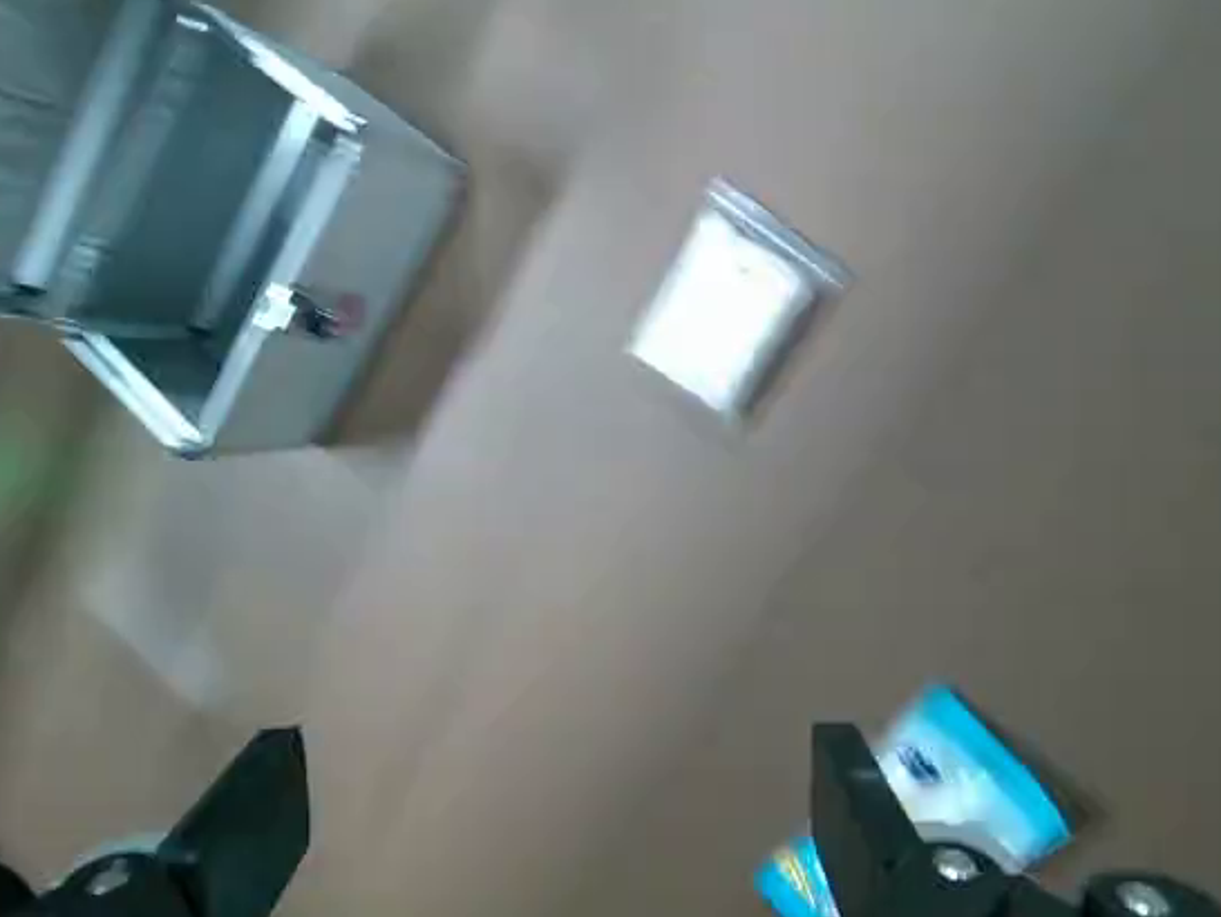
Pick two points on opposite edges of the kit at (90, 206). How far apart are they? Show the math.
Real size ≈ 24.6 cm
Edge pixels: (28, 318), (203, 3)
Apparent size = √((203 - 28)² + (318 - 3)²) = 360 px
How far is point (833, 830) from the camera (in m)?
0.123
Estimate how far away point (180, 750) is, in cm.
74.7
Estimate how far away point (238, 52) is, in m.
0.576
